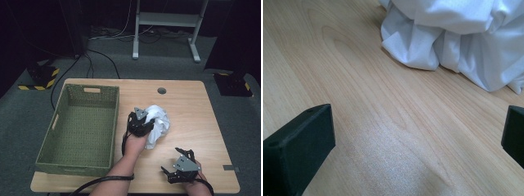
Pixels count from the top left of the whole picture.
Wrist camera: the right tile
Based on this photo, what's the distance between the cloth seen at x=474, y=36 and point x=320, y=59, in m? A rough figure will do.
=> 0.14 m.
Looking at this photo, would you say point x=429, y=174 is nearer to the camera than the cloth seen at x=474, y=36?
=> Yes.
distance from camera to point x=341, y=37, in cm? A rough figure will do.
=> 17 cm.
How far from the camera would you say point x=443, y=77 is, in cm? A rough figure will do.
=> 18 cm.
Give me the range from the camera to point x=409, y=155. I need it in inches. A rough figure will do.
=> 5 in.
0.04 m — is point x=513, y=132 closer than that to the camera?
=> No.
